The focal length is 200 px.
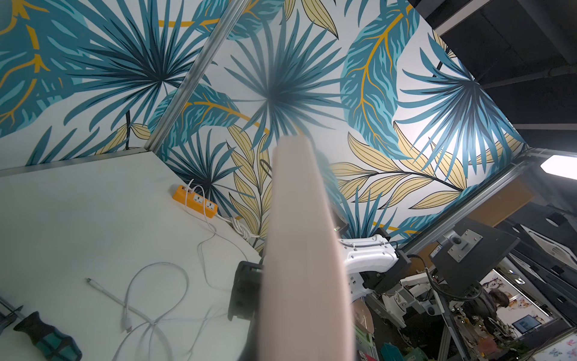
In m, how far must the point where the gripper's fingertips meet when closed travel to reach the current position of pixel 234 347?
0.568

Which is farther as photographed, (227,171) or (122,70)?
(227,171)

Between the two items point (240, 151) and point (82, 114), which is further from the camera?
point (240, 151)

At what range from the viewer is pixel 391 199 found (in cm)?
76.8

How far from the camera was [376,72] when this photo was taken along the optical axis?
66.6 cm

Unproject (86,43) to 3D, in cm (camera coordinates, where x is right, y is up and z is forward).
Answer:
(-41.9, 26.5, 41.9)

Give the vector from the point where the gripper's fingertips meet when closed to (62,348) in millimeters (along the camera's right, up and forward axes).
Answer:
(-351, -195, 218)

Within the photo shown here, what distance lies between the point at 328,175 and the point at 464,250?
531mm

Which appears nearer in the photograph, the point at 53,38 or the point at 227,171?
the point at 53,38

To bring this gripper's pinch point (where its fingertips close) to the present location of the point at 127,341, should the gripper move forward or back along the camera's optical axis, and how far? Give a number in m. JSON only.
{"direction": "forward", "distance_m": 0.290}

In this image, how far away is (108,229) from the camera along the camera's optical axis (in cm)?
49.8

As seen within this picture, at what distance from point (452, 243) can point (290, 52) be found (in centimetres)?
90.5

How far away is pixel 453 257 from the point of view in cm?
73.7

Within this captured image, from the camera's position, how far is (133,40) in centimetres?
49.5

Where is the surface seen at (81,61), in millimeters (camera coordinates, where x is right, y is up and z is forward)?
(-444, 238, 434)

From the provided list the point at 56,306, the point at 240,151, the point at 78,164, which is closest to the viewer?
the point at 56,306

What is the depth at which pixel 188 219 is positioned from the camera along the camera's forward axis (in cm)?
70.1

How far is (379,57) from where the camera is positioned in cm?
65.4

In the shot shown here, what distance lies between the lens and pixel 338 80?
2.260 ft

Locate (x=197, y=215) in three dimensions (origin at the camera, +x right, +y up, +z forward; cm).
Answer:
(-33.3, -12.3, 74.7)

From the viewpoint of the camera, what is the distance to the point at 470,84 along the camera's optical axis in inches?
25.06

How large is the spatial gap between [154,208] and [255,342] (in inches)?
27.75

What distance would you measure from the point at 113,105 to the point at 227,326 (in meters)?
0.658

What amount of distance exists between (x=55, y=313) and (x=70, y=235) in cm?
15.5

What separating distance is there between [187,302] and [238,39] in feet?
2.565

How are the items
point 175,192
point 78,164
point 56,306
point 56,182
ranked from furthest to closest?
point 175,192, point 78,164, point 56,182, point 56,306

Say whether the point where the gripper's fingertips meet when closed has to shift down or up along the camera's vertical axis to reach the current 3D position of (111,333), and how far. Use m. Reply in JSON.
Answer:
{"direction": "down", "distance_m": 0.219}
